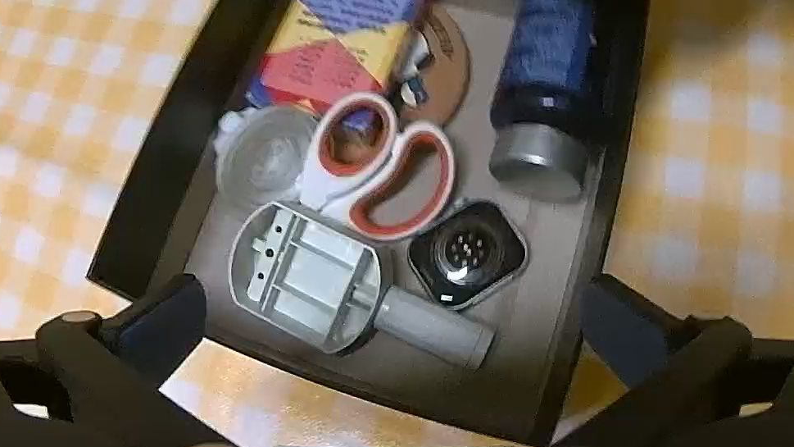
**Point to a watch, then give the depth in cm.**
(465, 264), 25 centimetres

